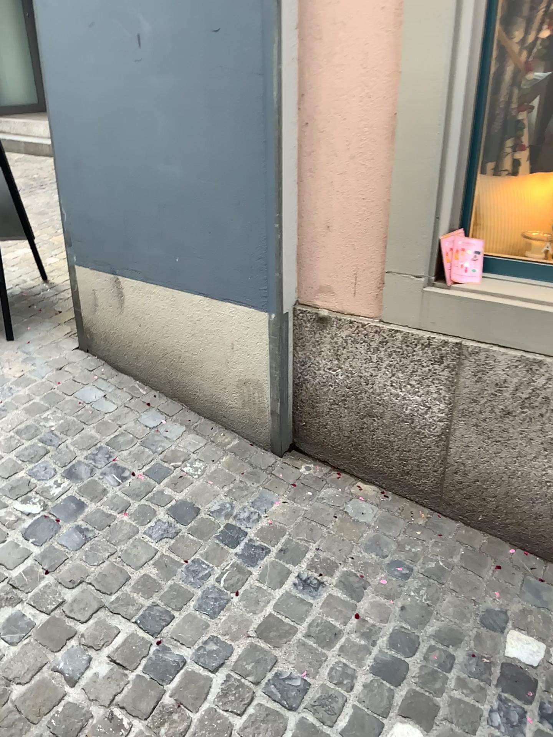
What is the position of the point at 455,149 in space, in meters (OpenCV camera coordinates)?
(0.54, -0.63, 1.83)

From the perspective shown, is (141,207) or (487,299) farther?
(141,207)

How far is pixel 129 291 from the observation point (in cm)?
256

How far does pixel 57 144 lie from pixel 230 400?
1258 millimetres

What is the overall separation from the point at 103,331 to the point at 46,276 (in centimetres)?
123

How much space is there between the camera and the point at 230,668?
5.31ft

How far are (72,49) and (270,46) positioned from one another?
89cm

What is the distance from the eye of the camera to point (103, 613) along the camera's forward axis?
5.70 feet

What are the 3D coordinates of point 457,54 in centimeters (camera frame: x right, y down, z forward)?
(51, -85, 170)

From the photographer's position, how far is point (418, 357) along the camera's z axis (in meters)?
2.02

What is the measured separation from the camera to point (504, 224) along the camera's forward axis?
6.61ft

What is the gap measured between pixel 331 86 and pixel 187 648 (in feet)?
5.48

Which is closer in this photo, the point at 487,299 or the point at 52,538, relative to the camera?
the point at 487,299

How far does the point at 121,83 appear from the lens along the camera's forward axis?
7.15 ft

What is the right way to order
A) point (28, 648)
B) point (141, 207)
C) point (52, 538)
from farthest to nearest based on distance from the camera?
1. point (141, 207)
2. point (52, 538)
3. point (28, 648)

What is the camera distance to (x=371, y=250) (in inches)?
78.5

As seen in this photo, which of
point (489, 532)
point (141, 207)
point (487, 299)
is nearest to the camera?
point (487, 299)

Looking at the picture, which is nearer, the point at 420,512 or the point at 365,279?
the point at 365,279

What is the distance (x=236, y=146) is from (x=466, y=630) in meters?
1.64

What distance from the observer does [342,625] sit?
176cm

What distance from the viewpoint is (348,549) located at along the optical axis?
2014 mm

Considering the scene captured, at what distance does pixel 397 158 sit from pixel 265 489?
4.02ft

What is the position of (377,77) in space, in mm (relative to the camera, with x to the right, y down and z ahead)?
(295, -819, 1772)
